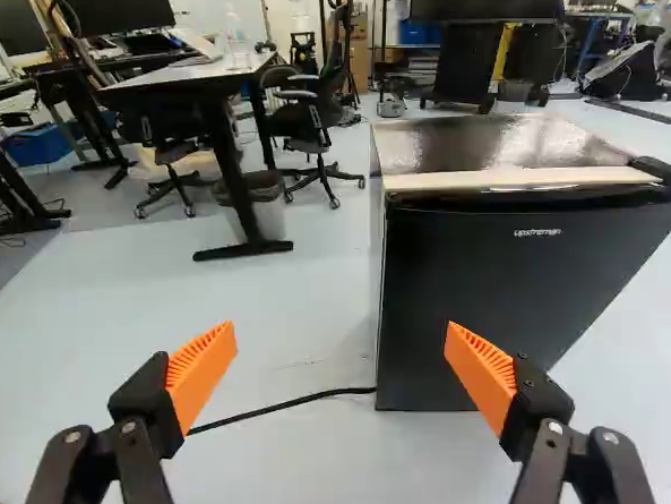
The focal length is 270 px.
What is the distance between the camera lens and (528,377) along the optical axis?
4.70 inches

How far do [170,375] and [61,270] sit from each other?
1.996m

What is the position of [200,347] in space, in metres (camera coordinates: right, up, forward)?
(-0.073, -0.052, 0.146)

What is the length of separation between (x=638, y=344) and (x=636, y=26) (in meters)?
5.060

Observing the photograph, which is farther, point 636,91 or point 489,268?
point 636,91

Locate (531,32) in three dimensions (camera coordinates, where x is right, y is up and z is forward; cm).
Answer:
(241.6, 270.7, 332.3)

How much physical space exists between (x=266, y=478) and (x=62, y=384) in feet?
2.800

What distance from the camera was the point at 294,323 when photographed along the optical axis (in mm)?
1127

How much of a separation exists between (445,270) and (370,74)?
525.0 centimetres

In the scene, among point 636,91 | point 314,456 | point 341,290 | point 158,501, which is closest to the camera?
point 158,501

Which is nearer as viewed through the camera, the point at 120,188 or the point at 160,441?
the point at 160,441

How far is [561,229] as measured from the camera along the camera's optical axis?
405 mm

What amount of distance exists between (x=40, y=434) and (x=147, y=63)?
183.3 centimetres

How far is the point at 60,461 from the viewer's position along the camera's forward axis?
0.086 metres

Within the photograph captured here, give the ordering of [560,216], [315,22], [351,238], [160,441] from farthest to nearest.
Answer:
[315,22] → [351,238] → [560,216] → [160,441]

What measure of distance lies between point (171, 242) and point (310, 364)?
1206 mm

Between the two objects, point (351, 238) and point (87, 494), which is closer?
point (87, 494)

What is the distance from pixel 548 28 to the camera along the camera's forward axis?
10.564 ft

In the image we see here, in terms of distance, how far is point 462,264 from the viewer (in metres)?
0.456

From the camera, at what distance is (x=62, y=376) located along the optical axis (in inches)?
38.88

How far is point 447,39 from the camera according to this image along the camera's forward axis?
324.3 centimetres

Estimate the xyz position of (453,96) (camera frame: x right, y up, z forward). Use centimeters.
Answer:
(154.5, 202.1, 358.6)

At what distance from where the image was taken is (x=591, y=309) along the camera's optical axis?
1.699 ft
